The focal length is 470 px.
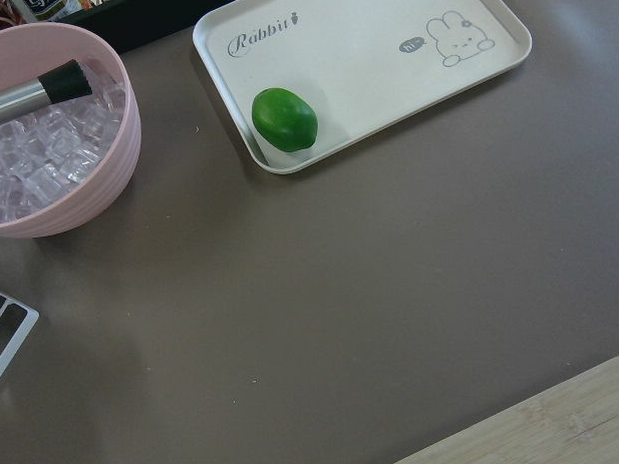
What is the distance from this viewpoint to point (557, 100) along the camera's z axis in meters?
0.450

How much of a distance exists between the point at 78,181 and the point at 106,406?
0.186 meters

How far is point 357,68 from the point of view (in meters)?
0.481

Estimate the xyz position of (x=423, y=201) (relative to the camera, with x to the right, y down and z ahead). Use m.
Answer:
(0.104, -0.027, 0.425)

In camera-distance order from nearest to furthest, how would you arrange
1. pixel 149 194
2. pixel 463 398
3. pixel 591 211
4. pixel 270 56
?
1. pixel 463 398
2. pixel 591 211
3. pixel 149 194
4. pixel 270 56

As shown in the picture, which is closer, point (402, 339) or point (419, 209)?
point (402, 339)

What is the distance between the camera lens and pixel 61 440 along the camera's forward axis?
1.239 feet

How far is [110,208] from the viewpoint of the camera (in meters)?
0.451

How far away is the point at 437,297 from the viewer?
0.392 m

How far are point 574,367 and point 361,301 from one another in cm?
17.2

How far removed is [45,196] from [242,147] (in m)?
0.178

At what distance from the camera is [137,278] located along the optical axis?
0.423 metres

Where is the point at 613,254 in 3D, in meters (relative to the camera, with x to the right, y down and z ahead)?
(0.256, 0.019, 0.391)

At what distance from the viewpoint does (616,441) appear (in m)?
0.328

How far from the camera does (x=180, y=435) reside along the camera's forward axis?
1.218 ft

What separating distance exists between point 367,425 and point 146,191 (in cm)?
29.3

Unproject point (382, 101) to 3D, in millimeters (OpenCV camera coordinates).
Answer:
(73, -130, 463)

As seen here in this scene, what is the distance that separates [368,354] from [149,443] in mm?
189

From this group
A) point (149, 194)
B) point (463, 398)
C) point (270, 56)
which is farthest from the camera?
point (270, 56)

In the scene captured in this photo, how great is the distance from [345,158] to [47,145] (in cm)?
26.4

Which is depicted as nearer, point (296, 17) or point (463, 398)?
point (463, 398)

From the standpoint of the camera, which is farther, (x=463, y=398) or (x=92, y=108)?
(x=92, y=108)

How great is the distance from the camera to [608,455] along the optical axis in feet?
1.069
